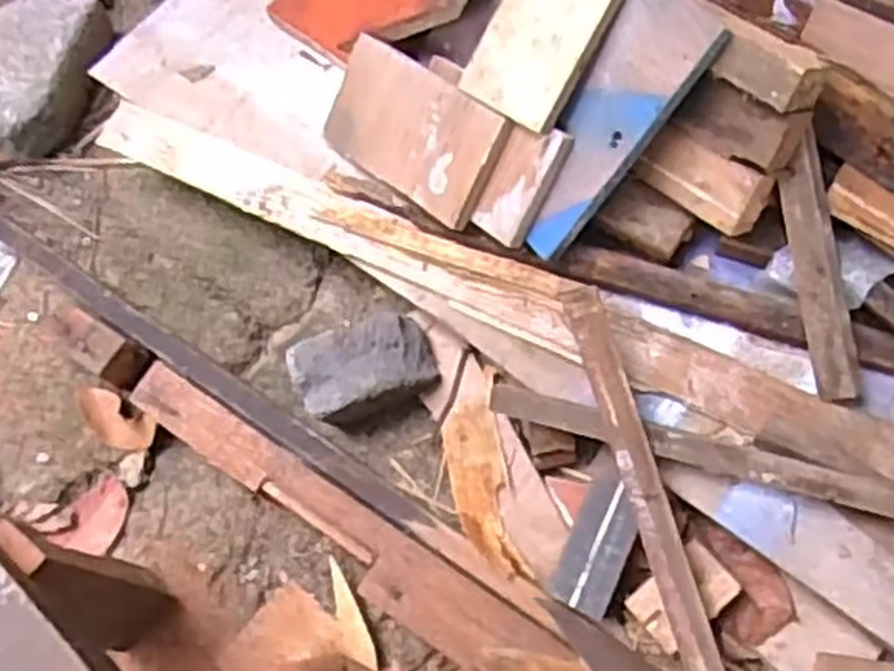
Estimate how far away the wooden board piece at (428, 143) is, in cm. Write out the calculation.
Edges: (342, 82), (487, 179)
Real span ≈ 16.0 cm
Span in the image = √((487 - 342)² + (179 - 82)²) = 174 px
Focal length ≈ 950 px
Distance from the camera = focal length · real span / span in the image = 950 · 16.0 / 174 = 87.4 cm
